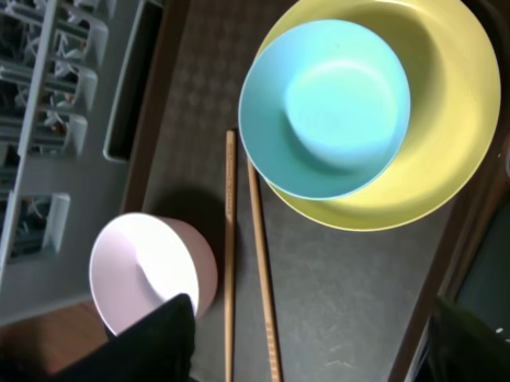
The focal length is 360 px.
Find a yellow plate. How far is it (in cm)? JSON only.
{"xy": [431, 29], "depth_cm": 25.5}
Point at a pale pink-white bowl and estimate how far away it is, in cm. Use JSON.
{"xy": [153, 261], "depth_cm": 34.9}
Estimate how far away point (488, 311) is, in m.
0.254
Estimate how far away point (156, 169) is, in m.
0.348
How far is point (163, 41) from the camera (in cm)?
32.5
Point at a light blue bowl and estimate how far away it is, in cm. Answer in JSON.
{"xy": [326, 97], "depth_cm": 28.3}
